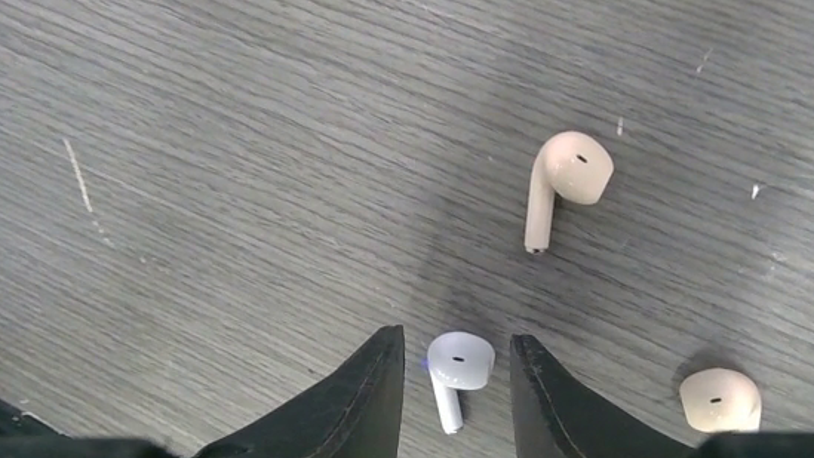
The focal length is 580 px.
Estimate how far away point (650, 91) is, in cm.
13.5
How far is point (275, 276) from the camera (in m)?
0.174
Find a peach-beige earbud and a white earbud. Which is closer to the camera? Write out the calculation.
Peach-beige earbud: at (573, 166), depth ≈ 13.1 cm
White earbud: at (460, 359), depth ≈ 15.1 cm
Compare the depths: 13.1 < 15.1
Closer to the camera: peach-beige earbud
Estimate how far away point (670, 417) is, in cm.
15.1
